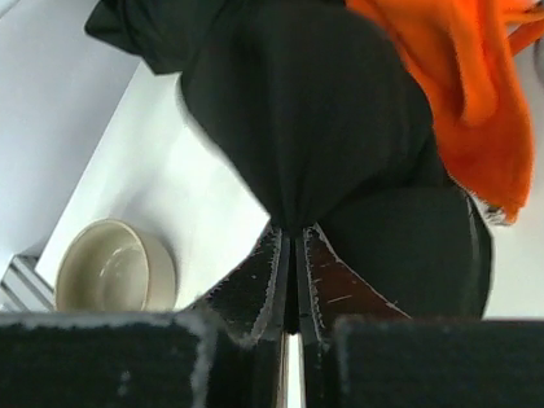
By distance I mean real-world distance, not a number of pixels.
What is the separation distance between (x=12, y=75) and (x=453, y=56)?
0.541 metres

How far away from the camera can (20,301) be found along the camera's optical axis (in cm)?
74.4

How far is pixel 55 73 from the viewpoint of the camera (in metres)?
0.685

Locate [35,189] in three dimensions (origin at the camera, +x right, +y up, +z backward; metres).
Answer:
(-0.337, 0.022, -0.745)

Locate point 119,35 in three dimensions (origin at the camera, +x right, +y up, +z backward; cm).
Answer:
(-17.9, 19.8, -59.6)

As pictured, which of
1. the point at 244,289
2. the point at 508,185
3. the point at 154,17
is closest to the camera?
the point at 244,289

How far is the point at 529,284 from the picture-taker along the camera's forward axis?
0.406 metres

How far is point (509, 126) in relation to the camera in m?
0.380

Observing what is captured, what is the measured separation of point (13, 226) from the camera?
2.454ft

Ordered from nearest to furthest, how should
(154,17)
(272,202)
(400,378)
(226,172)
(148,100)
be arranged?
(400,378), (272,202), (154,17), (226,172), (148,100)

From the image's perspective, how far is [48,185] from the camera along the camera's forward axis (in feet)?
2.486

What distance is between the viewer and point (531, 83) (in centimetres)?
43.3

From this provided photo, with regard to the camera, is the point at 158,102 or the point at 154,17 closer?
the point at 154,17

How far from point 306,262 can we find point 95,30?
1.977ft

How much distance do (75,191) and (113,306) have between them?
187 millimetres

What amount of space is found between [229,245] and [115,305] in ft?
0.562

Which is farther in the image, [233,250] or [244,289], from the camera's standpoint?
[233,250]

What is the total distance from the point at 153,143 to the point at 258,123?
54.1cm

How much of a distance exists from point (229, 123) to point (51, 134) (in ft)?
2.114

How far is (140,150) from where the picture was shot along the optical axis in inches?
26.51

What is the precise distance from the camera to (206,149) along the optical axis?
2.014 ft

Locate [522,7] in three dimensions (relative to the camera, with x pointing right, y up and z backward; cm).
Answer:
(18.8, 14.8, -36.7)

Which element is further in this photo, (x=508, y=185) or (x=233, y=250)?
(x=233, y=250)
